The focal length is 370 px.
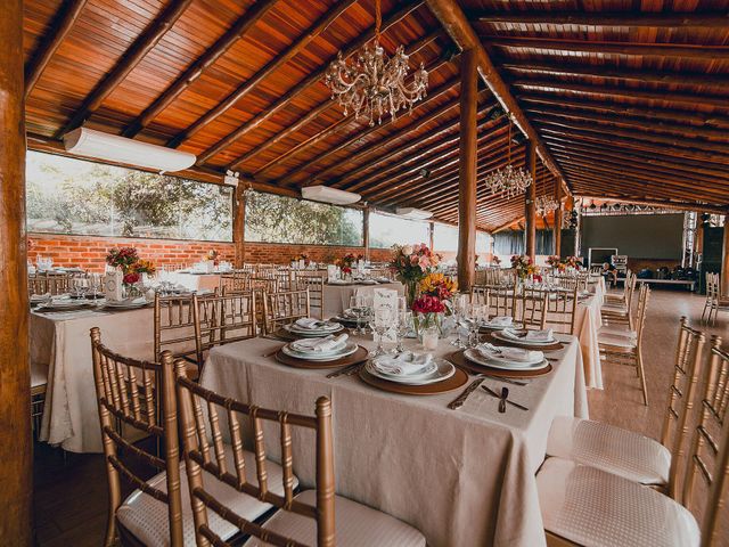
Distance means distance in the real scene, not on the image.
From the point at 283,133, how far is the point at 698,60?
5750 mm

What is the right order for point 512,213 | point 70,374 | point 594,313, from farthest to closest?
1. point 512,213
2. point 594,313
3. point 70,374

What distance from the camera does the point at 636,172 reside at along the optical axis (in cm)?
941

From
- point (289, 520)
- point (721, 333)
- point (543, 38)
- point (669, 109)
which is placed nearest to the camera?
point (289, 520)

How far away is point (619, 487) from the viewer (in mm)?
1269

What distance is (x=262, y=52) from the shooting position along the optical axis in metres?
4.84

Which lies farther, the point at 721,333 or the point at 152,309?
the point at 721,333

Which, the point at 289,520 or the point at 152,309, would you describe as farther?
the point at 152,309

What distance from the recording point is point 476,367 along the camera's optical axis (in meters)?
1.46

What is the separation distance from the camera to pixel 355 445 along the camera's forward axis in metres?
1.22

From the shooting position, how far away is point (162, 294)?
3.18 metres

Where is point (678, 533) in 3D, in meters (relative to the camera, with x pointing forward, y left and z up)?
(1.09, -0.92, -0.76)

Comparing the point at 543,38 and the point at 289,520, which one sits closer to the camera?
the point at 289,520

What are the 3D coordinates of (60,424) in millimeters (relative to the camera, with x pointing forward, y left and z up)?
(2193, 1787, -889)

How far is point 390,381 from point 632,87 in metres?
5.84

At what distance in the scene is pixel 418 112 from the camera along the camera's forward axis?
7355 millimetres

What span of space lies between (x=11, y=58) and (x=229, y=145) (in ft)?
18.7

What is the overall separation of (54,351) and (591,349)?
4.03 meters

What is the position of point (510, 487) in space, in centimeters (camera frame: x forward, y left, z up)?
(95, -37, -55)

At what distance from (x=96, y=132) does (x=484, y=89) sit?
6.01 m

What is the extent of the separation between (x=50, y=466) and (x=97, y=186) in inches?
186

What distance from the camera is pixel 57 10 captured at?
11.9ft

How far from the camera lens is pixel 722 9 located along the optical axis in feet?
10.8
